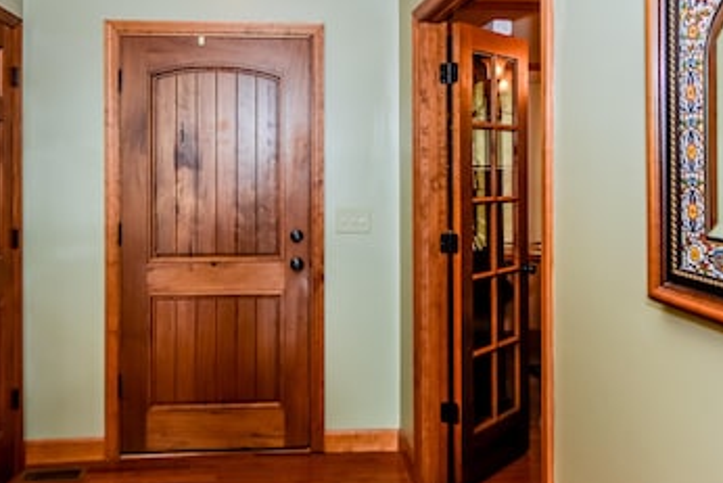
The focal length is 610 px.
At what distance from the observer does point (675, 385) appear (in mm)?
1237

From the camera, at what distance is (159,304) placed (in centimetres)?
282

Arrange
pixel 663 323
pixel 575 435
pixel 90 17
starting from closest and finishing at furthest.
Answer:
pixel 663 323
pixel 575 435
pixel 90 17

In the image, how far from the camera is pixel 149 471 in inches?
109

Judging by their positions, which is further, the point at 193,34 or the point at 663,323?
the point at 193,34

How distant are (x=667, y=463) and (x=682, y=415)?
107mm

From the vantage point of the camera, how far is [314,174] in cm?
292

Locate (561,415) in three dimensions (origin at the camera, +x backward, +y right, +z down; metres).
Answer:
(-1.63, 0.46, 0.41)

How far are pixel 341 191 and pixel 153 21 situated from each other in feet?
3.93

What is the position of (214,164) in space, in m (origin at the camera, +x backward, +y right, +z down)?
(-2.80, -0.70, -0.37)

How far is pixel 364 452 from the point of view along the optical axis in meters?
3.11

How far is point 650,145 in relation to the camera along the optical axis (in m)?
1.22

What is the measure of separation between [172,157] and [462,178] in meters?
1.30

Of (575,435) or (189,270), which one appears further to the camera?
(189,270)

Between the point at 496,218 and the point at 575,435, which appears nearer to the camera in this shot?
the point at 575,435

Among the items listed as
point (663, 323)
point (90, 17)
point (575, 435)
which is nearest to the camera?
point (663, 323)

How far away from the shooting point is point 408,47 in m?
2.82

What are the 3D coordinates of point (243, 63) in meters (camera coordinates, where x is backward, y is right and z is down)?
(-2.79, -0.56, -0.84)

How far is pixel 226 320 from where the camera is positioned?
2905 mm

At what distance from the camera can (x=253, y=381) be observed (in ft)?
9.76

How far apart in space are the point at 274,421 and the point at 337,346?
1.54 ft

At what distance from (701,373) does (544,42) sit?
85cm

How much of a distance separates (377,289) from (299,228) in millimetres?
483
